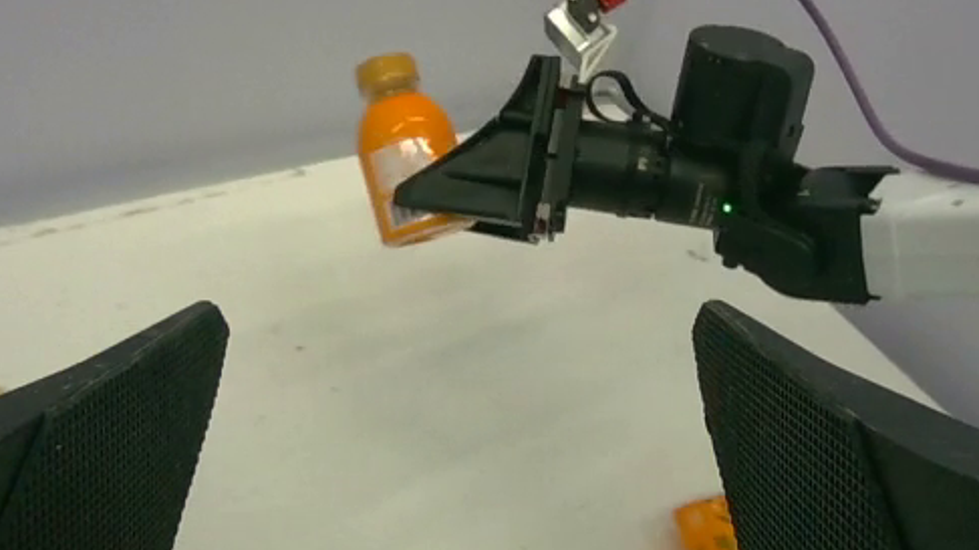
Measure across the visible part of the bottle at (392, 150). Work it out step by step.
Real size ≈ 6.0 cm
Edge pixels: (359, 159), (453, 135)
Size in the image = sqrt((453 - 359)^2 + (159 - 135)^2) = 97 px
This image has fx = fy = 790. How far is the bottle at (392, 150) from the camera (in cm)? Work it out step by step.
Depth = focal length * real size / size in the image = 790 * 6.0 / 97 = 48.9 cm
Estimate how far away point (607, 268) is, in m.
0.790
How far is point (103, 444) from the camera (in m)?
0.105
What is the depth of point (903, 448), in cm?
8.2
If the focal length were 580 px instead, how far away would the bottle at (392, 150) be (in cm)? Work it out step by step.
Depth = focal length * real size / size in the image = 580 * 6.0 / 97 = 35.9 cm
